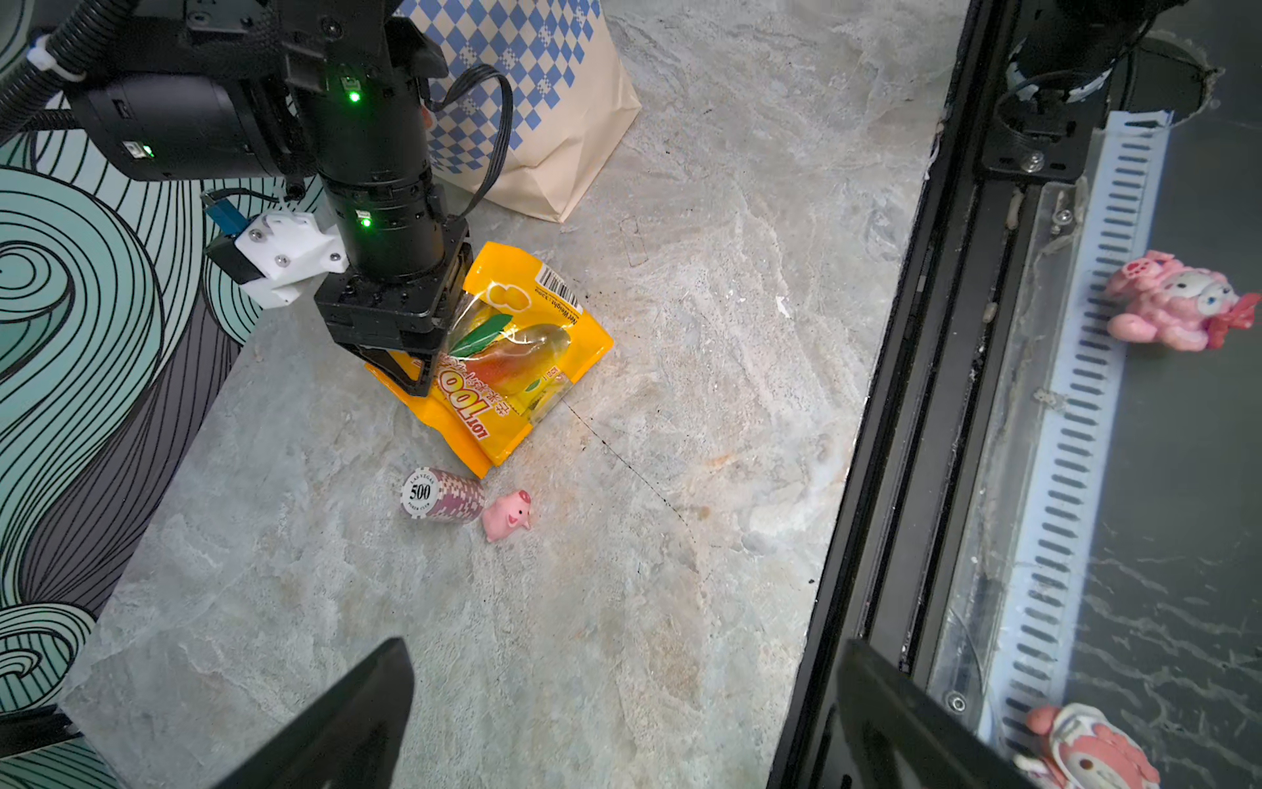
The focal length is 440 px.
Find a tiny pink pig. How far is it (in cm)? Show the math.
Location: (507, 515)
Opposite edges: (482, 524), (530, 508)
Size in the image = sqrt((530 - 482)**2 + (524 - 508)**2) = 51 px
True size ~ 4.4 cm
Depth = focal length * true size / size in the image = 440 * 4.4 / 51 = 38.0 cm
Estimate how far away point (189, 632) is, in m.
0.472
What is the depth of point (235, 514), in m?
0.498
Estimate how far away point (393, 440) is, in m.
0.468
